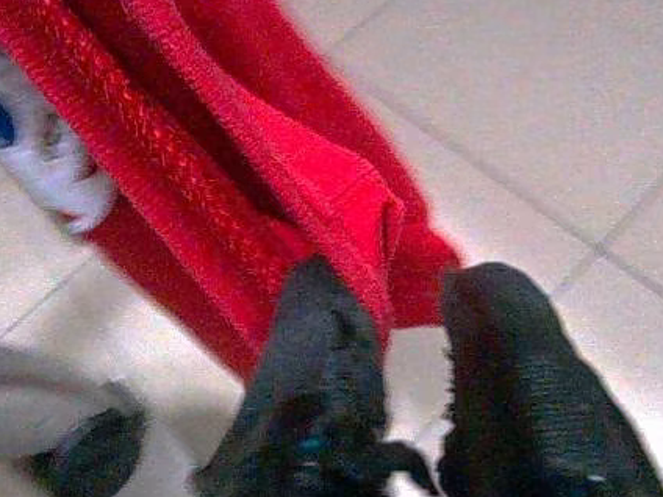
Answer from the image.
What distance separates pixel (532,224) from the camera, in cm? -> 83.5 centimeters
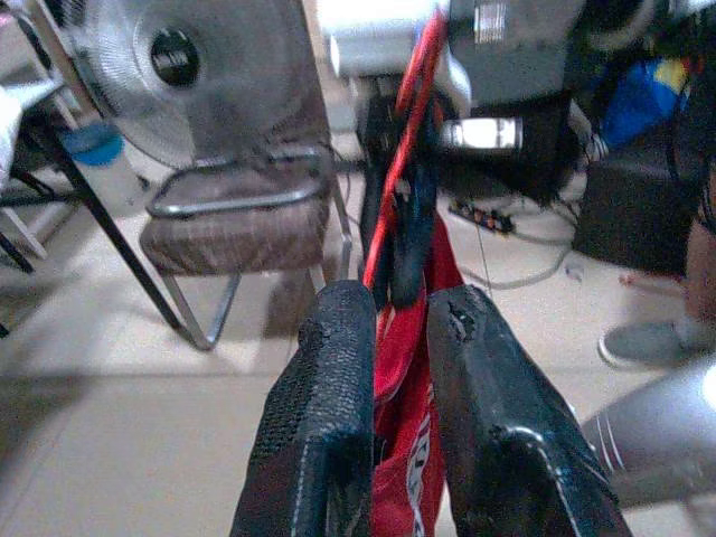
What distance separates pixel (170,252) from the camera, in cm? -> 101.1 centimeters
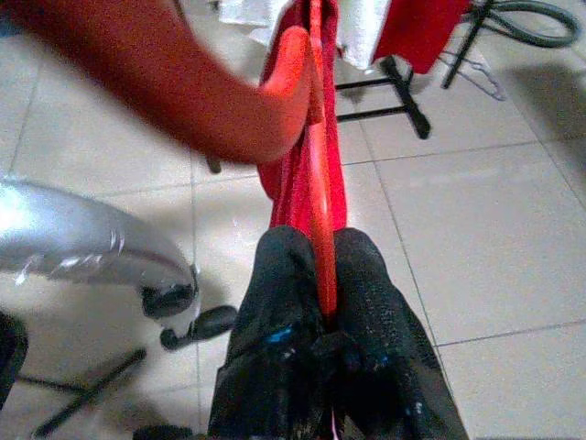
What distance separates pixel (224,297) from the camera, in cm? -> 91.1 centimeters
